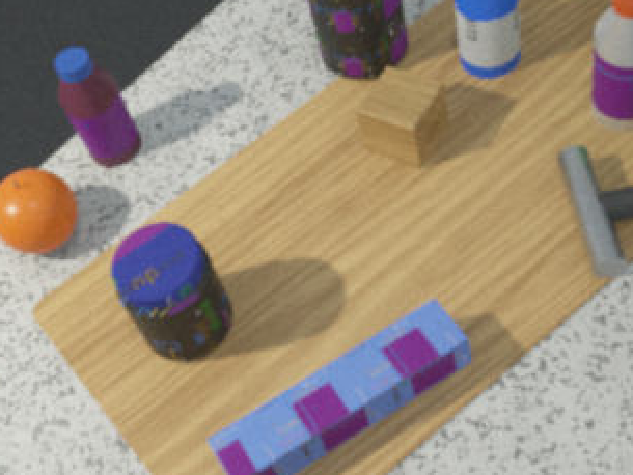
Please report the distance between the lens and the block at (403, 117).
Looks like 85.8 centimetres.
For this image, is the bottle at (488, 15) less than 43 centimetres away from the camera? Answer yes or no.
No.
How far away does the spot at (100, 121) sit from the point where this was shot?
I'd estimate 90.9 centimetres.
Checking: how far is the spot at (162, 276) from my camera right now?
About 75.8 centimetres.
Please tell me the depth of the spot at (366, 187) as seen from the camera.
Estimated at 89.3 centimetres.
What is the true 3D distance from the block at (403, 117) to the bottle at (488, 15)?
Roughly 11.3 centimetres.
